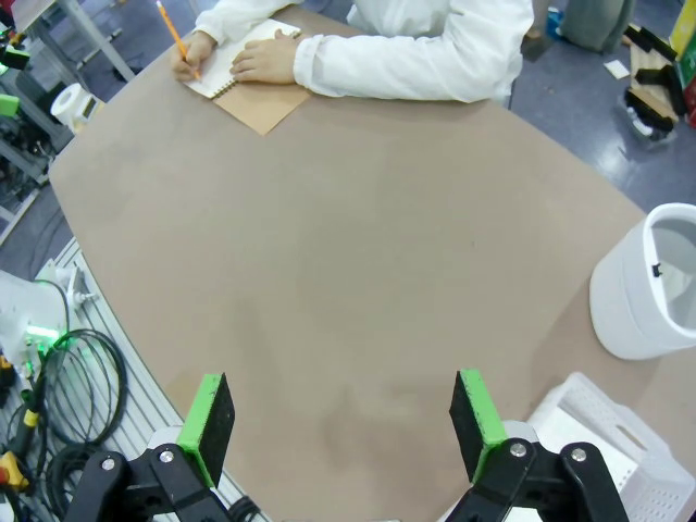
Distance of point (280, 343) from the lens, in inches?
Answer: About 17.5 in.
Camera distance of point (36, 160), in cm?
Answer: About 183.9 cm.
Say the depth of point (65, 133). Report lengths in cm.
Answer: About 188.7 cm.
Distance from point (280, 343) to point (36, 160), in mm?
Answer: About 2450 mm.
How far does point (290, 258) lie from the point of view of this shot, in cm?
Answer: About 47.7 cm.
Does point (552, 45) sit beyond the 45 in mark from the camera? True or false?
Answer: True.
